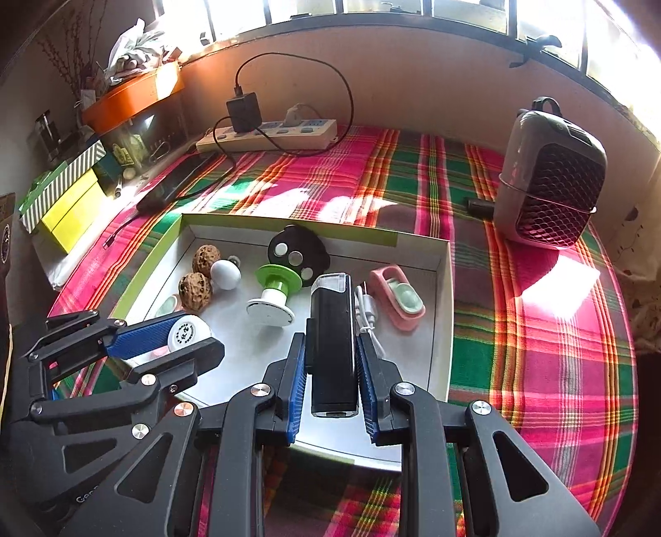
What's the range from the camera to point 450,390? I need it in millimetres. Close to 137mm.
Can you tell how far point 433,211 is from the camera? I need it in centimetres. Somewhere near 23.8cm.
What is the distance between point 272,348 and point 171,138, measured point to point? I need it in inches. Estimated: 22.4in.
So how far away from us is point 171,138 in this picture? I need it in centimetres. Maybe 44.3cm.
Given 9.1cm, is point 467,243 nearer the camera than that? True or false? False
